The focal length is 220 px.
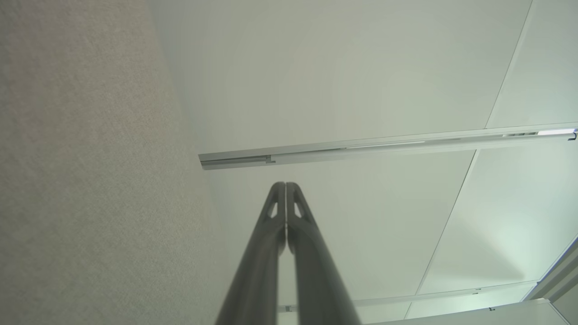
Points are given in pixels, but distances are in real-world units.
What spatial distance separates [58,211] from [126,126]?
10.5 centimetres

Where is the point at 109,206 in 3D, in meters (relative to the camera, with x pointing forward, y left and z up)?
(0.195, 0.160, -0.044)

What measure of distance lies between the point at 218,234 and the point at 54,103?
1.287 feet

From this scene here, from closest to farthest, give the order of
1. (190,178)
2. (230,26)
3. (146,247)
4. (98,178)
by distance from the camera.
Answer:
(98,178)
(146,247)
(190,178)
(230,26)

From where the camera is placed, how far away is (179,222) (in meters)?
0.312

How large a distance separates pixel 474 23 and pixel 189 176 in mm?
673

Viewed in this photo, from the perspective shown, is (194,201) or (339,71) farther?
(339,71)

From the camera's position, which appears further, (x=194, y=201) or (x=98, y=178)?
(x=194, y=201)

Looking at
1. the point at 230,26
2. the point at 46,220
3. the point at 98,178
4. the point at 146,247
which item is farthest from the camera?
the point at 230,26

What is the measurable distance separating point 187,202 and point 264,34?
1.214 ft

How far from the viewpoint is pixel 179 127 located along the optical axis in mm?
348

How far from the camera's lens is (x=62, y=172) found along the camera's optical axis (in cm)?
15.7

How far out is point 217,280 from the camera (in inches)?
17.67

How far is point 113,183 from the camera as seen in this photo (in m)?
0.203

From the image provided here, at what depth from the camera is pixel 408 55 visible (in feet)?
1.641

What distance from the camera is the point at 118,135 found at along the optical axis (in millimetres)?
216

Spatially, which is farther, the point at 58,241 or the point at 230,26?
the point at 230,26

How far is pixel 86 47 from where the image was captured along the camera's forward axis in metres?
0.187

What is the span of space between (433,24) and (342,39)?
202mm

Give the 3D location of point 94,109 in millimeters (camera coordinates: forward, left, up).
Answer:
(190, 170, 42)

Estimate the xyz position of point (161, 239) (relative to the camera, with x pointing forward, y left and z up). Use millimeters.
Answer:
(265, 152, -99)

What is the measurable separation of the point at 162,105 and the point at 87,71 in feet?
0.396

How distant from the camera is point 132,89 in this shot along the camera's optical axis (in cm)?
24.3
